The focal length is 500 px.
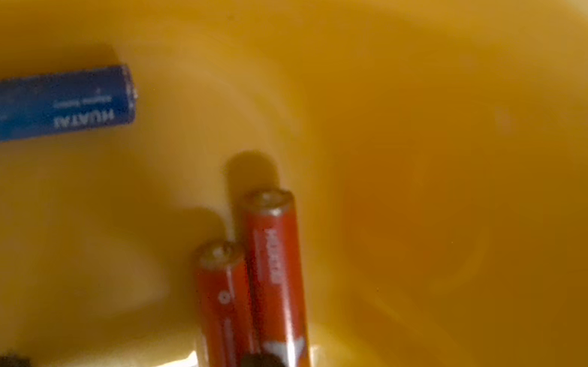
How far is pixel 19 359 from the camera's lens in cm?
8.7

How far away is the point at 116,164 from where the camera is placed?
0.09 meters

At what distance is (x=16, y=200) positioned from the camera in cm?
8.0

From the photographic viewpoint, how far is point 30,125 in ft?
0.24

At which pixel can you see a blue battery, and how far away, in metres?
(6, 109), 0.071 metres

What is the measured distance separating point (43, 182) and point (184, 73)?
0.101 feet

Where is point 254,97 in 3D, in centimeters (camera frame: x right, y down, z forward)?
(-0.8, -1.5, 9.3)

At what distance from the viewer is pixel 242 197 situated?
97mm

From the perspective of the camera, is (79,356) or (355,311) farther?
(355,311)

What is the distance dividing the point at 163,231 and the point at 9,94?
3.6 cm

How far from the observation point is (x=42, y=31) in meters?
0.08

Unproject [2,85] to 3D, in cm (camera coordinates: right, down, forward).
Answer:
(-4.7, -1.4, 7.3)

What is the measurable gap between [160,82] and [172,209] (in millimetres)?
22

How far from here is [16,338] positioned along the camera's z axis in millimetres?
87

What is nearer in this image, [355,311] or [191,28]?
[191,28]

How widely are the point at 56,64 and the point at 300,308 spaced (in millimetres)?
62

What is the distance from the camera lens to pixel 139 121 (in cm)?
8.6
